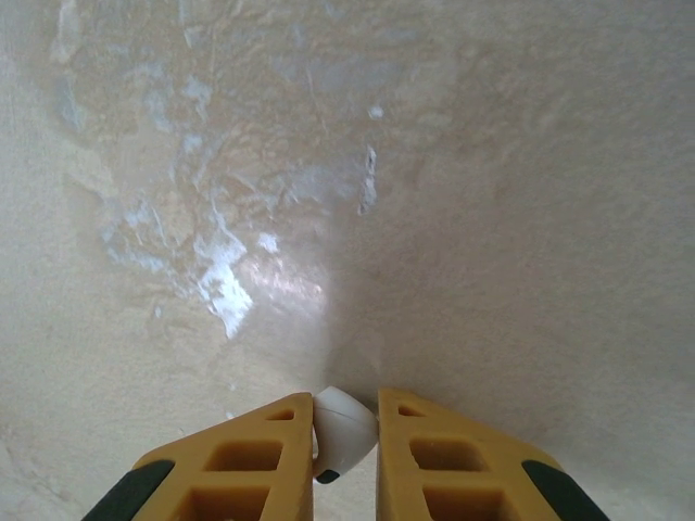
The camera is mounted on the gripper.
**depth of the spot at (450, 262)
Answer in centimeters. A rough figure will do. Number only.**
8

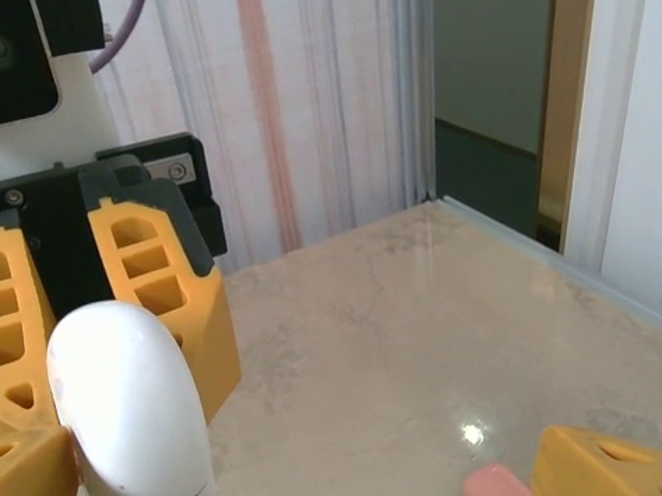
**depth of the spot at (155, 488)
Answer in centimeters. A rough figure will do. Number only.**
9

